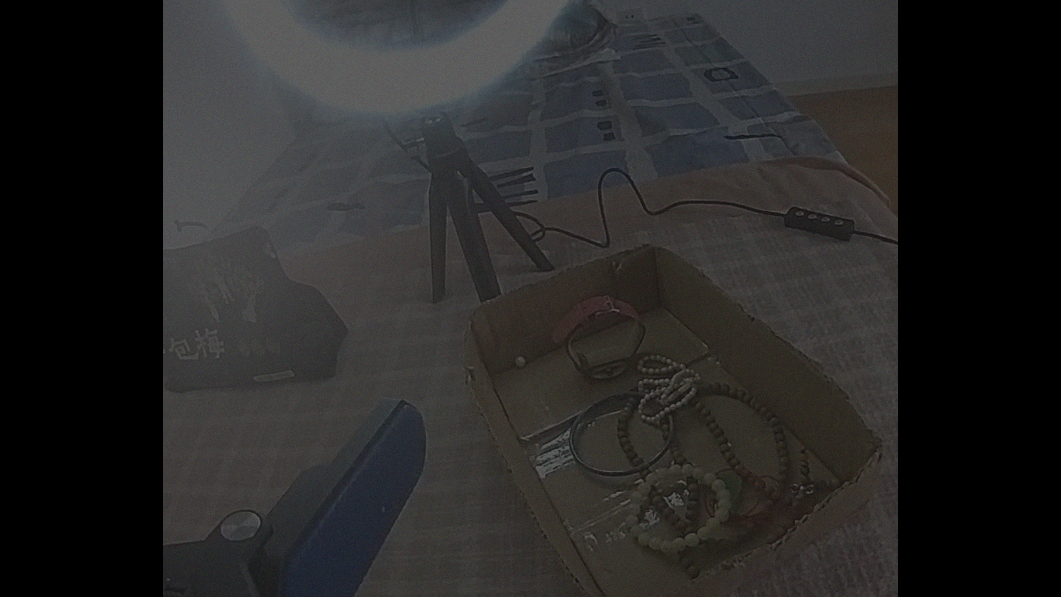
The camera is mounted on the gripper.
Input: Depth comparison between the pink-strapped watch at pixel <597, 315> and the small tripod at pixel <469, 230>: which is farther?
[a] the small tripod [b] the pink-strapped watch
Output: a
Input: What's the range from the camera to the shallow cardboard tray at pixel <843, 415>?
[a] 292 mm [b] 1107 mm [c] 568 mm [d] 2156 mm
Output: a
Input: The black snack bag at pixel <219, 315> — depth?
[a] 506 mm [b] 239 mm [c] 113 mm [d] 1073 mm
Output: a
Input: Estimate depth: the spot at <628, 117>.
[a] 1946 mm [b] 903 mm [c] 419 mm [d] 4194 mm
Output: b
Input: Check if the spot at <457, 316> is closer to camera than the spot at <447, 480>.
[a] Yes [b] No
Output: b
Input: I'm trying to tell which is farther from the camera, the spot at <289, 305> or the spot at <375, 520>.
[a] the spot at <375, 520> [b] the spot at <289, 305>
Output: b
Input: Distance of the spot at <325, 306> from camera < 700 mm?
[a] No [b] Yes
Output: b
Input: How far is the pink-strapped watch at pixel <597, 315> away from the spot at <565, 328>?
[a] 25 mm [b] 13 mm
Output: a
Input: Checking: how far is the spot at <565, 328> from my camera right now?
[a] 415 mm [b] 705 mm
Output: a
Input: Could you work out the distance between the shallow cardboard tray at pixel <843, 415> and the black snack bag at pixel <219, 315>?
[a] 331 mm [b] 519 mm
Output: b
